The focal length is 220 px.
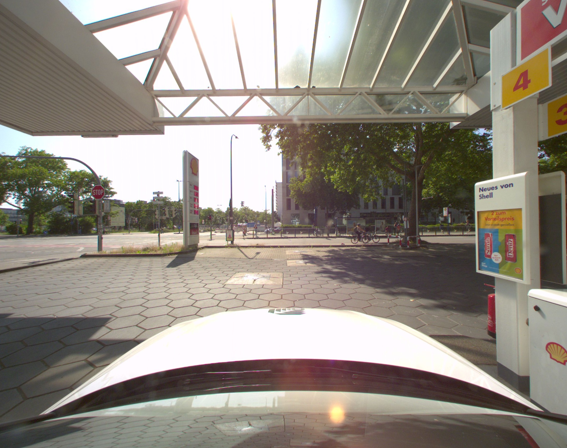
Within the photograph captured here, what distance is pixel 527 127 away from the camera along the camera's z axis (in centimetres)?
198

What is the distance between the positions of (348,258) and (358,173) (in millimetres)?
9116

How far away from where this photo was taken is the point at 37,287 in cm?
590

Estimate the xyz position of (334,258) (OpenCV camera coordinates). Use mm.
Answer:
(2414, 1611, 10502)

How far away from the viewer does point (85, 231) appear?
175 feet

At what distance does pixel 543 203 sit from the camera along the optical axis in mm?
1879

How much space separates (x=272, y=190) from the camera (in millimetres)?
35113

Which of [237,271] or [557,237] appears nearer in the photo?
[557,237]

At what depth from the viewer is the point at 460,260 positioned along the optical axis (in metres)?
9.19

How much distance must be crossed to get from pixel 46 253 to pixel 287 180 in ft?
179

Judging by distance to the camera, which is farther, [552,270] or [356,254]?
[356,254]

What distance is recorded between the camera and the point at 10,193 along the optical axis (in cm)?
4482

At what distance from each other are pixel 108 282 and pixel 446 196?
5974cm

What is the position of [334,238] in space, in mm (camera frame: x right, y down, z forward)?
(6216, 1742, 27306)

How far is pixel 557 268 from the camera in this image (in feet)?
5.87

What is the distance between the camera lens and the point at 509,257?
1876 millimetres

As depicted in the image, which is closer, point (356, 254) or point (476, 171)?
point (356, 254)

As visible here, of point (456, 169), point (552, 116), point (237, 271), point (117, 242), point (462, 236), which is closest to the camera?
point (552, 116)

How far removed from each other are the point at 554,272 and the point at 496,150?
3.62ft

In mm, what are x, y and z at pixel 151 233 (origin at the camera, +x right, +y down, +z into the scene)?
(-35062, 2593, 59209)

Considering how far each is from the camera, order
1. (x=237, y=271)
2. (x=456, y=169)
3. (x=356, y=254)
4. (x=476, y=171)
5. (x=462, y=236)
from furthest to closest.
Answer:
(x=462, y=236) → (x=456, y=169) → (x=476, y=171) → (x=356, y=254) → (x=237, y=271)

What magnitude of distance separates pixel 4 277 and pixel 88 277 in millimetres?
3095

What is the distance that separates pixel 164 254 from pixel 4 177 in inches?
2421
